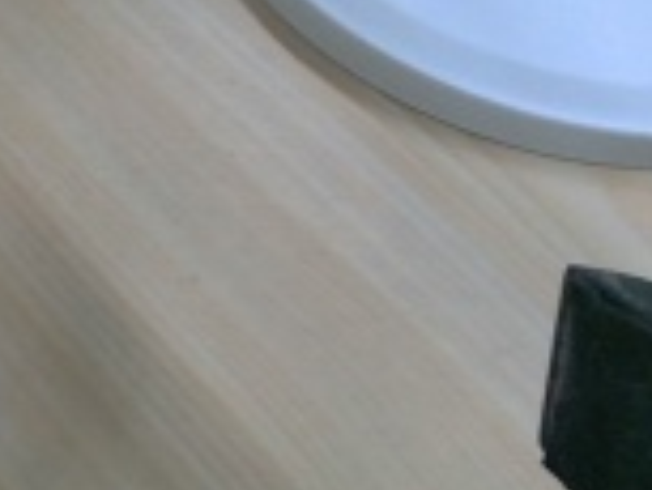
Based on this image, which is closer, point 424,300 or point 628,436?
point 628,436

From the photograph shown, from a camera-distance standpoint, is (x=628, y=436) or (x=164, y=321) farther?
(x=164, y=321)

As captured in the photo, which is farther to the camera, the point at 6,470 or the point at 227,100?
the point at 227,100

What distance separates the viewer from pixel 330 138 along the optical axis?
20.3 centimetres

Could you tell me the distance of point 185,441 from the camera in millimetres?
174

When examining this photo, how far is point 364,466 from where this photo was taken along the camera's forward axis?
17.7 centimetres

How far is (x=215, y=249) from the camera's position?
19.0 cm

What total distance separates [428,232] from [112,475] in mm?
80

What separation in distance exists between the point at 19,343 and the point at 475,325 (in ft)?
0.295

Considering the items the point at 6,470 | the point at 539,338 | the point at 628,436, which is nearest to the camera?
the point at 628,436

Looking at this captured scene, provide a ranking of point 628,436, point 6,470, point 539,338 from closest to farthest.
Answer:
1. point 628,436
2. point 6,470
3. point 539,338

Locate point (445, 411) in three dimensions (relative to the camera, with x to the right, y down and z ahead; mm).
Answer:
(22, 32, 182)

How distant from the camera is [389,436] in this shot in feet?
0.588

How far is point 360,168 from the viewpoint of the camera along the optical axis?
201 mm

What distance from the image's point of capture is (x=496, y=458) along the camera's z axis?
18.0 centimetres

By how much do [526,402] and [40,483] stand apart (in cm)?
9.3

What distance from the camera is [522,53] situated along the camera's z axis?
0.203 metres

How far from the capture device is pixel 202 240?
19.0cm

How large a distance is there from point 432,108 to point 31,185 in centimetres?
8.7

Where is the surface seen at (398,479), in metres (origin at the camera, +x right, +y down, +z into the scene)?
(0.013, 0.043, 0.176)

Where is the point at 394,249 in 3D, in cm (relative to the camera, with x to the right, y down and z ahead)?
(1.3, 0.1, 19.4)

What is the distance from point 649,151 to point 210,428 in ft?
0.342

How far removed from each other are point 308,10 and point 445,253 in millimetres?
60
